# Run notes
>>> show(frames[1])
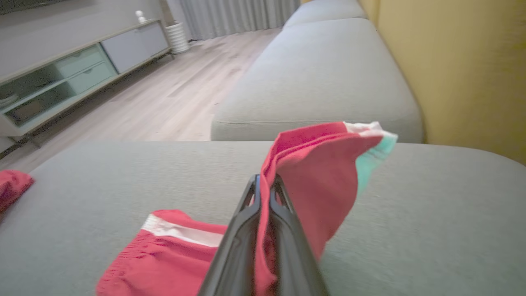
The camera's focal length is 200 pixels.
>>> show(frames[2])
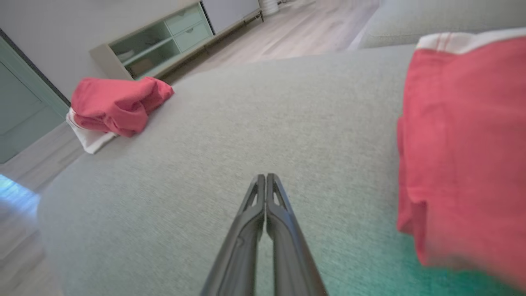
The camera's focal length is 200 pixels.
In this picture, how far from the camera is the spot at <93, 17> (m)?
1.59 m.
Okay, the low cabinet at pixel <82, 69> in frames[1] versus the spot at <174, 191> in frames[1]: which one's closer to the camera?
The spot at <174, 191> in frames[1].
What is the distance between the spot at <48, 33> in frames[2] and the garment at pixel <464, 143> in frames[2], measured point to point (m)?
2.36 m.
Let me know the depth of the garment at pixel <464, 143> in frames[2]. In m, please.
0.08 m.
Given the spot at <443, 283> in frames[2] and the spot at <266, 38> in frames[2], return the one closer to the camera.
The spot at <443, 283> in frames[2].
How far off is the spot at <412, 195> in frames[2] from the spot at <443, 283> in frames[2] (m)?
0.05 m.
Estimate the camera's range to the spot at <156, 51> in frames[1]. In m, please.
2.44 m.
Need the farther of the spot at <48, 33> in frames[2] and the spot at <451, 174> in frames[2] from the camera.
The spot at <48, 33> in frames[2].
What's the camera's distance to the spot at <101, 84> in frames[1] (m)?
1.90 m.
